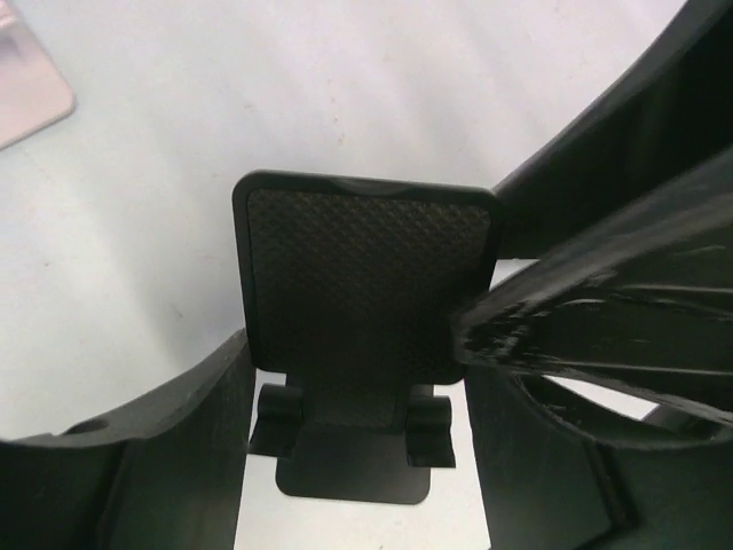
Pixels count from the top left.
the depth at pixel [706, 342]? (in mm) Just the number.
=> 91
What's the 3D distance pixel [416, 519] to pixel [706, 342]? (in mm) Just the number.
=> 242
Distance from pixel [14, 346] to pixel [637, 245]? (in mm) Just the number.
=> 311
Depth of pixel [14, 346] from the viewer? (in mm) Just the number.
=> 255
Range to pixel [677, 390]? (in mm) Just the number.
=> 92
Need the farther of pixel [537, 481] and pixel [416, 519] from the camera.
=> pixel [416, 519]
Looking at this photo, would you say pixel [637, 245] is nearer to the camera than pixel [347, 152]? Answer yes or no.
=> yes
